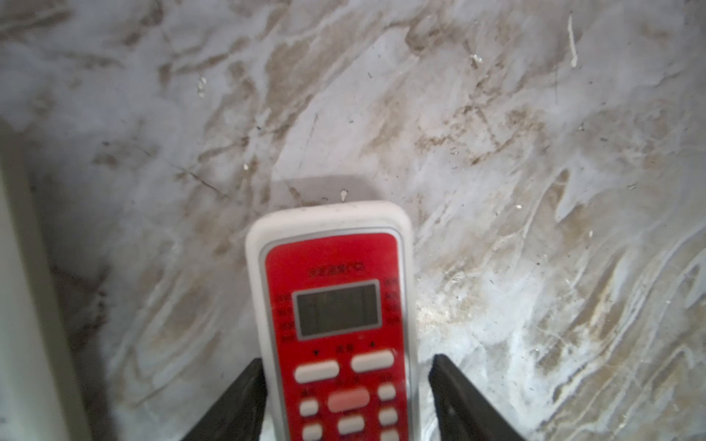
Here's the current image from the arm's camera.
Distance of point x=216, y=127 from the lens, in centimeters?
8.6 cm

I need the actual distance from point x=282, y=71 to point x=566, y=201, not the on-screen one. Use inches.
5.1 in

